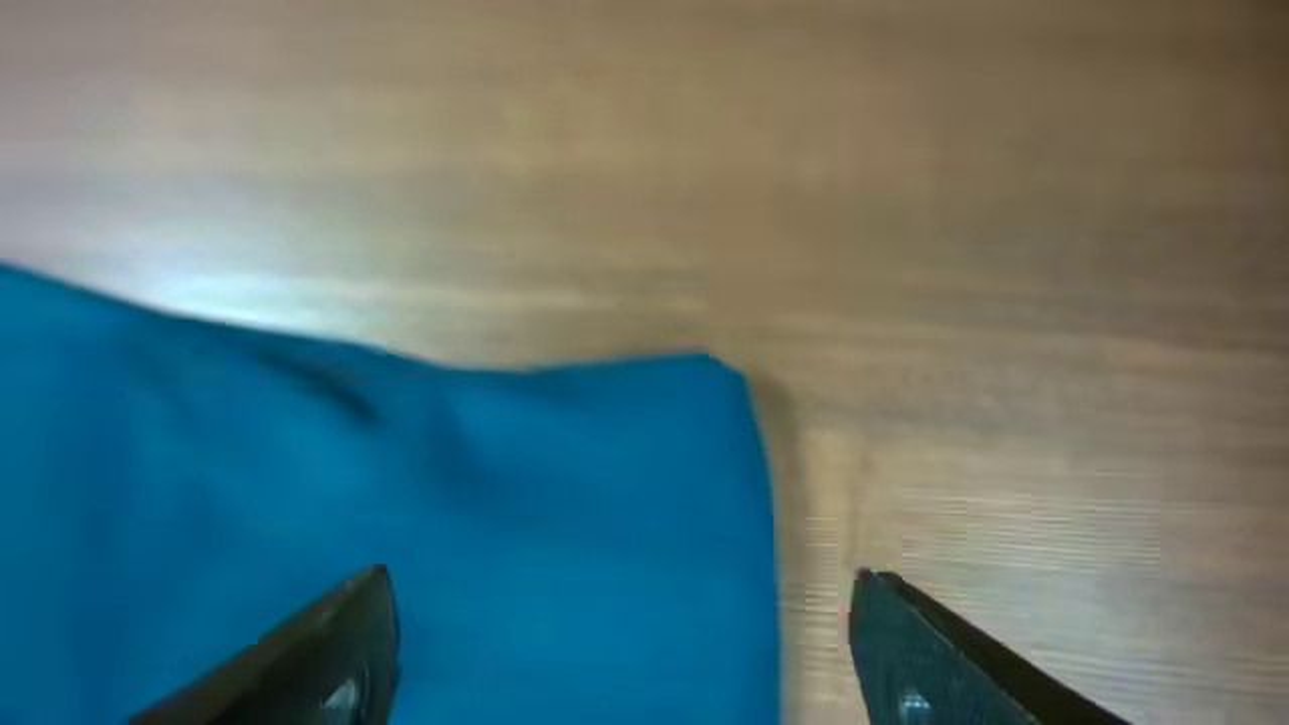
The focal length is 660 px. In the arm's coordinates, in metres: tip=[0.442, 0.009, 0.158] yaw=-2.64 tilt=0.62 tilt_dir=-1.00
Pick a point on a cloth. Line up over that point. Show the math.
Cloth: pixel (403, 526)
Spot straight below the gripper: (659, 532)
Offset right in the picture ~ -0.102 m
Offset up in the picture ~ 0.000 m
Picture right, in the arm's axes = (cos(yaw), sin(yaw)) = (cos(-2.64), sin(-2.64)) = (-0.877, -0.481)
Picture up, in the arm's axes = (-sin(yaw), cos(yaw)) = (0.481, -0.877)
Move = offset right * picture right + offset up * picture up = -0.102 * (-0.877, -0.481) + 0.000 * (0.481, -0.877) = (0.089, 0.049) m
Goal = tip + move = (0.442, 0.009) + (0.089, 0.049) = (0.531, 0.058) m
Length of the move = sqrt(0.089**2 + 0.049**2) = 0.102 m
Lined up to begin with (within 0.02 m)? 0.102 >= 0.02, so no
